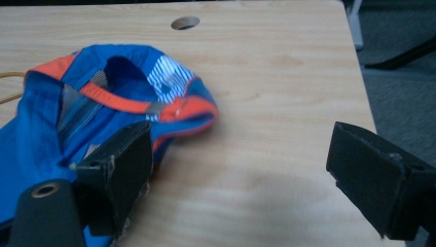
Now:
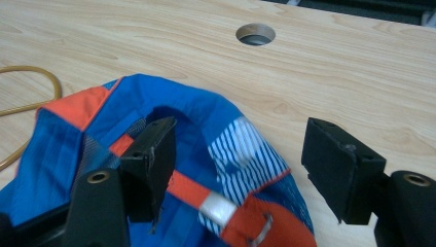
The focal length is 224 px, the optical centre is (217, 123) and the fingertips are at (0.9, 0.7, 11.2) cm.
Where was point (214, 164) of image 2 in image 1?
[153, 87]
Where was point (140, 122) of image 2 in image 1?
[99, 73]
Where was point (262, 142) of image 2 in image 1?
[179, 65]
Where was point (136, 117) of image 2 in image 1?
[96, 70]
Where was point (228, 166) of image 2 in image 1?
[162, 87]
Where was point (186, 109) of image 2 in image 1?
[128, 55]
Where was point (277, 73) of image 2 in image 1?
[200, 42]
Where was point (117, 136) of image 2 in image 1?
[85, 83]
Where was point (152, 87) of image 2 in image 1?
[105, 50]
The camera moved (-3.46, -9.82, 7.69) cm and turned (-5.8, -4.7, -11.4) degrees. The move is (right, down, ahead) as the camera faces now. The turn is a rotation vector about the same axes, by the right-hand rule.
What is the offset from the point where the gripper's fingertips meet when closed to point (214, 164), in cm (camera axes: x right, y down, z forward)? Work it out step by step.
Same point in image 1: (153, 87)
Lens distortion: small
Without the rotation = (153, 87) rotated by (5.8, 4.7, 11.4) degrees = (182, 54)
Shift in y = 54 - 164 = -110 px
Pixels from centre = 54 - 123 = -69 px
Depth = (focal length * move down - pixels from centre * move ahead) / shift = (224 * (-9.82) - (-69) * 7.69) / (-110) = (-2199.68 - (-530.61)) / (-110) = -1669.07 / (-110) = 15.2 cm
Right of the camera = (x - centre x) * depth / focal length = (214 - 217) * 15.2 / 224 = -0.2 cm
Down from the camera = (y - centre y) * depth / focal length = (164 - 123) * 15.2 / 224 = 2.8 cm
Offset = (right, down, depth) - fingertips = (-0.2, 2.8, 15.2) - (0.9, 0.7, 11.2) = (-1.1, 2.1, 4.0) cm
Is that point where the fingertips would close? no
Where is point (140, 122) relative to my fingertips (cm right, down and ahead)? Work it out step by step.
Same point in image 1: (99, 73)
Lens distortion: small
Without the rotation = (99, 73) rotated by (5.8, 4.7, 11.4) degrees = (132, 30)
Shift in y = 30 - 122 = -92 px
Pixels from centre = 30 - 123 = -93 px
Depth = (focal length * move down - pixels from centre * move ahead) / shift = (224 * (-9.82) - (-93) * 7.69) / (-92) = (-2199.68 - (-715.17)) / (-92) = -1484.51 / (-92) = 16.1 cm
Right of the camera = (x - centre x) * depth / focal length = (140 - 217) * 16.1 / 224 = -5.5 cm
Down from the camera = (y - centre y) * depth / focal length = (122 - 123) * 16.1 / 224 = -0.1 cm
Offset = (right, down, depth) - fingertips = (-5.5, -0.1, 16.1) - (0.9, 0.7, 11.2) = (-6.4, -0.8, 4.9) cm
Is that point where the fingertips would close? no
